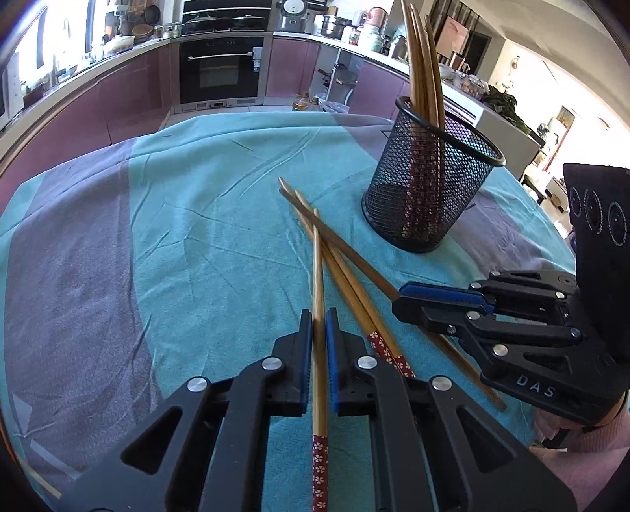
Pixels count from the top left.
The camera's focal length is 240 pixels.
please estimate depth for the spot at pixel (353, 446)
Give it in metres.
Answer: 0.095m
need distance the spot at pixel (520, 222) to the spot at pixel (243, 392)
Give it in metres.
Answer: 0.404m
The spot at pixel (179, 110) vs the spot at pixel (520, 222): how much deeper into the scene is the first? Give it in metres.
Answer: 1.461m
